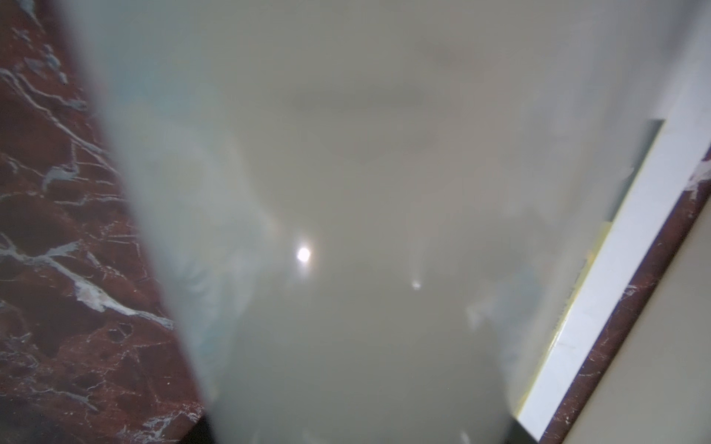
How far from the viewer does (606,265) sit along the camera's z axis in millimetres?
151

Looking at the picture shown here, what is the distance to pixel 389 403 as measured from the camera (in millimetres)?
175

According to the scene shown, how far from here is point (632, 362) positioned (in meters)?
0.17

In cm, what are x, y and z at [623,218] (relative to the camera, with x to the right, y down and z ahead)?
(15.0, -0.2, 13.8)

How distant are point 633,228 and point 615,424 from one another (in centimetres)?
13.9

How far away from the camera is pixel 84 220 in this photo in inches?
5.85

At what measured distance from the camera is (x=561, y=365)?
186 mm

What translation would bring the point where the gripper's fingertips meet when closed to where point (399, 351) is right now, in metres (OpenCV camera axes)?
(0.029, 0.029, 0.067)

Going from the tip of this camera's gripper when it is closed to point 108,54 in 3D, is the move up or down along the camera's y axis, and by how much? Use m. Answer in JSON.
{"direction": "up", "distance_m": 0.123}

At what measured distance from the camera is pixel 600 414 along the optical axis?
0.615 feet

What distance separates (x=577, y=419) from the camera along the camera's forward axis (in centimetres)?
20.8

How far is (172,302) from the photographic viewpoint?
17.1 centimetres

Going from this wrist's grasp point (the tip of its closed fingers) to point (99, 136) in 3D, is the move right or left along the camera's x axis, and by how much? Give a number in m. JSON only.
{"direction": "left", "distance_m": 0.134}

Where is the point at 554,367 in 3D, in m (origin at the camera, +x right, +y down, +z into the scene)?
(0.150, 0.103, 0.187)

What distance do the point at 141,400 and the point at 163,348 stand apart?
6.9 centimetres

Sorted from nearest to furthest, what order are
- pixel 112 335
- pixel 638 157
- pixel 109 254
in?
pixel 638 157 → pixel 109 254 → pixel 112 335

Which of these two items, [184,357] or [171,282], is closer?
[171,282]

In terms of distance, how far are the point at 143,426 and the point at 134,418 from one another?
0.01m

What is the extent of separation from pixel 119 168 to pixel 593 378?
1.144 feet

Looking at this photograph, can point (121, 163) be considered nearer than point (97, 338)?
Yes

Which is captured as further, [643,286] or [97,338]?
[97,338]

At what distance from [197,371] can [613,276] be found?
0.30 metres

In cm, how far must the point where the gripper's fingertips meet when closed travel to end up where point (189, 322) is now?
14.5

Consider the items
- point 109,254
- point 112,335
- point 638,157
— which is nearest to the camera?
point 638,157

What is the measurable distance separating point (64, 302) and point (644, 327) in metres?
0.39

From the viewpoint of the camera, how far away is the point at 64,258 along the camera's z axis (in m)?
0.16

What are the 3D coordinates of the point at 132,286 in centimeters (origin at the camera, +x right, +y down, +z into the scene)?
(-15.0, 4.1, 16.7)
